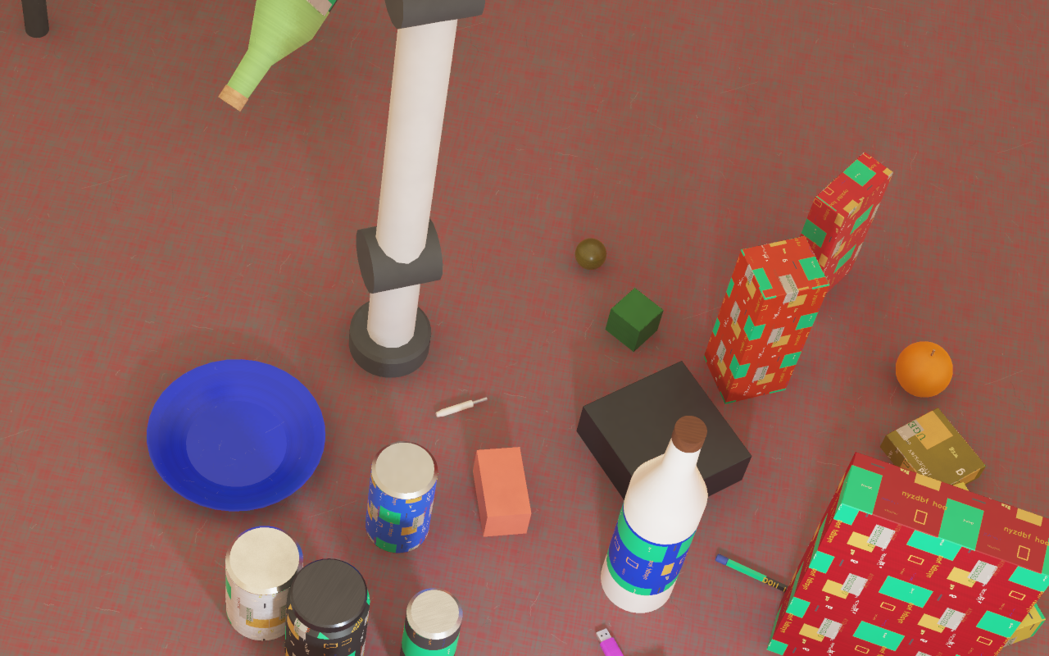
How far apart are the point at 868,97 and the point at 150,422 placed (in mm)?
994

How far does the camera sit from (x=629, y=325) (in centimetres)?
219.2

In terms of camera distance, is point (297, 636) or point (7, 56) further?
point (7, 56)

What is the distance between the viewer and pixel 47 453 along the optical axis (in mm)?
2061

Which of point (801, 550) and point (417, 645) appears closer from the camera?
point (417, 645)

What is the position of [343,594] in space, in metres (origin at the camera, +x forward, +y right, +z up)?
(1.866, -0.170, -0.251)

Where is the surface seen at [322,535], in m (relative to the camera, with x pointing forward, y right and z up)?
(2.045, -0.208, -0.213)

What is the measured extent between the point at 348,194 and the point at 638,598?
1.984 ft

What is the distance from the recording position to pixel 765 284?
6.682 feet

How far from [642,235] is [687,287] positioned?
85 mm

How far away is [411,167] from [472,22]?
2.072 ft

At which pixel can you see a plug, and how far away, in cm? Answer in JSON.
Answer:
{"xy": [459, 407], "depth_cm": 214.3}

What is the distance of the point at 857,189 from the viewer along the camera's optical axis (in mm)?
2150

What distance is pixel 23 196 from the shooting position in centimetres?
224.0

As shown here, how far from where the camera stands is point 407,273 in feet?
6.632

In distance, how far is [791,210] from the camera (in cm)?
236.1

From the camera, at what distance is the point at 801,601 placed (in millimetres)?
1934

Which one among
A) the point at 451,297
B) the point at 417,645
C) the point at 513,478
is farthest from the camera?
the point at 451,297

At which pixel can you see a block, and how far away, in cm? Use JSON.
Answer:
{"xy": [501, 491], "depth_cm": 204.9}
